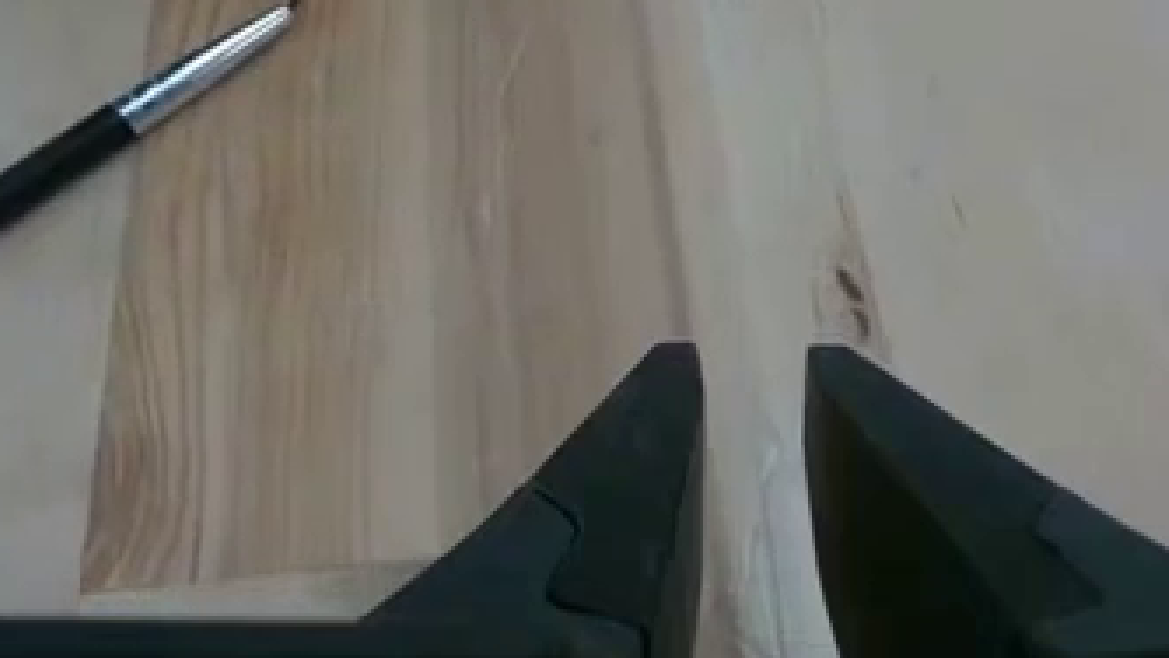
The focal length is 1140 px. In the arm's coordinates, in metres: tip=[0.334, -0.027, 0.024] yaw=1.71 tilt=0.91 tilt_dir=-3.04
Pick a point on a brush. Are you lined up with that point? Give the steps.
Brush: at (29, 183)
Where the gripper would land, going straight down: (711, 506)
Offset right in the picture ≈ -0.097 m
Offset up in the picture ≈ 0.045 m
Picture right, in the arm's axes = (cos(yaw), sin(yaw)) = (cos(1.71), sin(1.71)) = (-0.139, 0.990)
Picture up, in the arm's axes = (-sin(yaw), cos(yaw)) = (-0.990, -0.139)
Move = offset right · picture right + offset up · picture up = -0.097 · (-0.139, 0.990) + 0.045 · (-0.990, -0.139) = (-0.031, -0.102) m
New position = tip + move = (0.334, -0.027) + (-0.031, -0.102) = (0.303, -0.129) m
Length of the move = √((-0.031)² + (-0.102)²) = 0.107 m
Lined up (within 0.02 m)? 0.107 ≥ 0.02, so no
